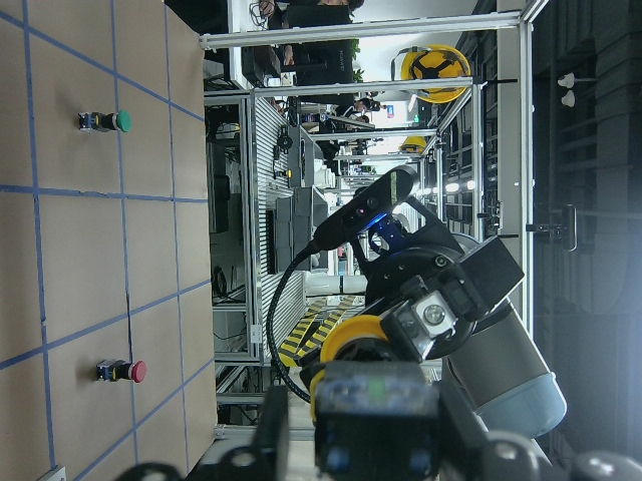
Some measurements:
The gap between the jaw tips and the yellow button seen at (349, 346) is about 69 millimetres.
